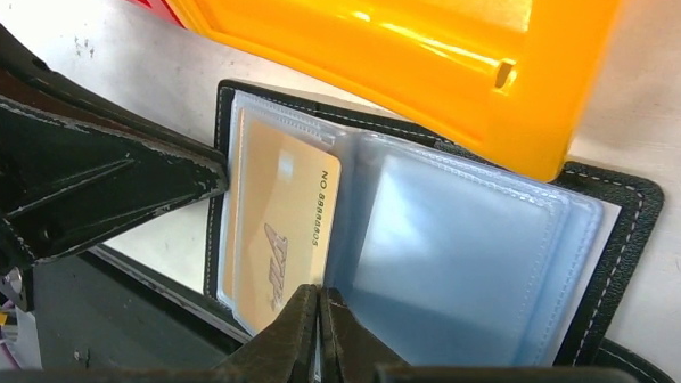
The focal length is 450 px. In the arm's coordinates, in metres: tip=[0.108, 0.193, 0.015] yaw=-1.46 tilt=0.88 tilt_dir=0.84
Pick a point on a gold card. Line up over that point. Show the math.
Gold card: at (289, 178)
Going straight down, the gripper lands at: (341, 282)
Error right in the picture ≈ -0.020 m
Error up in the picture ≈ 0.035 m
Picture right, in the arm's axes = (cos(yaw), sin(yaw)) = (cos(-1.46), sin(-1.46)) = (0.111, -0.994)
Picture up, in the arm's axes = (-sin(yaw), cos(yaw)) = (0.994, 0.111)
Move = error right * picture right + error up * picture up = -0.020 * (0.111, -0.994) + 0.035 * (0.994, 0.111) = (0.033, 0.024) m
Goal = tip + move = (0.108, 0.193) + (0.033, 0.024) = (0.141, 0.217) m
Distance to move = sqrt(0.033^2 + 0.024^2) = 0.041 m
Lined up before the move (within 0.02 m)? 0.041 >= 0.02, so no
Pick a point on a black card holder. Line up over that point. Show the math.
Black card holder: at (639, 197)
Going straight down, the gripper lands at: (341, 282)
Error right in the picture ≈ 0.083 m
Error up in the picture ≈ 0.039 m
Picture right, in the arm's axes = (cos(yaw), sin(yaw)) = (cos(-1.46), sin(-1.46)) = (0.111, -0.994)
Picture up, in the arm's axes = (-sin(yaw), cos(yaw)) = (0.994, 0.111)
Move = error right * picture right + error up * picture up = 0.083 * (0.111, -0.994) + 0.039 * (0.994, 0.111) = (0.048, -0.078) m
Goal = tip + move = (0.108, 0.193) + (0.048, -0.078) = (0.156, 0.115) m
Distance to move = sqrt(0.048^2 + (-0.078)^2) = 0.092 m
Lined up before the move (within 0.02 m)? 0.092 >= 0.02, so no
